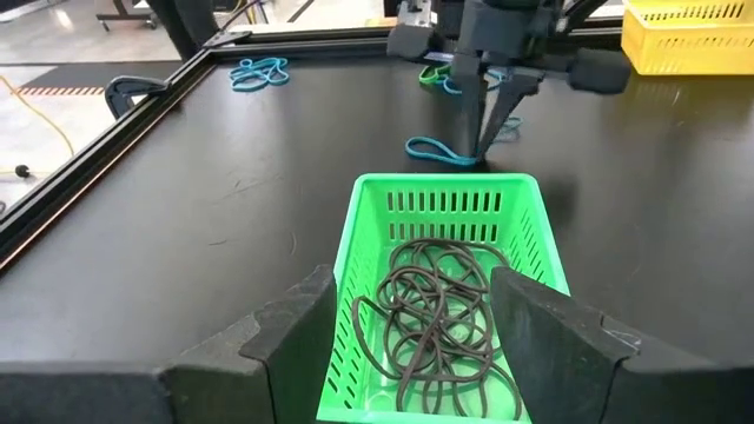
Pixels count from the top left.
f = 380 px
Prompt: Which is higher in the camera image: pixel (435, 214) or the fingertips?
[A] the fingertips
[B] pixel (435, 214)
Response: [B]

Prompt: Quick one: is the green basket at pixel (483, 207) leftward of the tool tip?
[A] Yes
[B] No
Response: [B]

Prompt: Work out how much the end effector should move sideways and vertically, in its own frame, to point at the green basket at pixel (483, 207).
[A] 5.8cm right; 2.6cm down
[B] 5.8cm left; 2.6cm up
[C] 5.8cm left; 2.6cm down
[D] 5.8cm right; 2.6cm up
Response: [A]

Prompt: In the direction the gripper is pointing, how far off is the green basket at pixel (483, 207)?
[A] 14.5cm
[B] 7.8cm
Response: [A]

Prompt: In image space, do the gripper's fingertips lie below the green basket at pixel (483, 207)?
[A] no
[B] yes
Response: [B]

